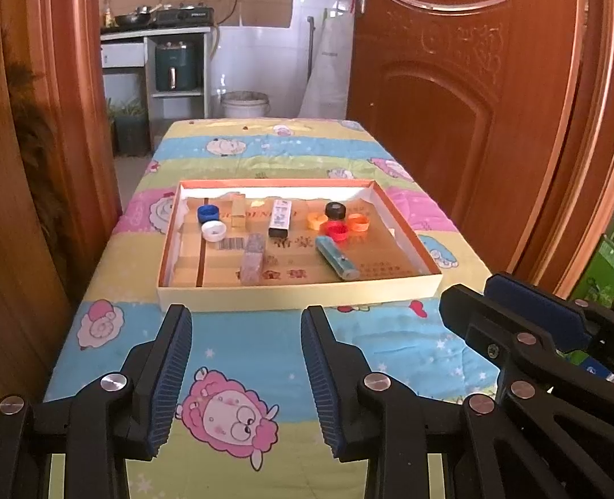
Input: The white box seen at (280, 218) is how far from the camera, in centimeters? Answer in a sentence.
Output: The estimated depth of the white box seen at (280, 218) from the camera is 45.9 centimeters.
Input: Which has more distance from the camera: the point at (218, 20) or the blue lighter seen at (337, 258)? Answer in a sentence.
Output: Comparing the blue lighter seen at (337, 258) with the point at (218, 20), the object at greater depth is the point at (218, 20).
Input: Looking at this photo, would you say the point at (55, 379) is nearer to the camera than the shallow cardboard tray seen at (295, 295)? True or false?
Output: True
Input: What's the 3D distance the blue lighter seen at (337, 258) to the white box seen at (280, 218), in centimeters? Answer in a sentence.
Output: The distance of the blue lighter seen at (337, 258) from the white box seen at (280, 218) is about 10.7 centimeters.
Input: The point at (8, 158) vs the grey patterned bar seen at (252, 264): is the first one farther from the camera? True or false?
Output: False
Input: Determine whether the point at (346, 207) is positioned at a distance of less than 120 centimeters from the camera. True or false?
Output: True
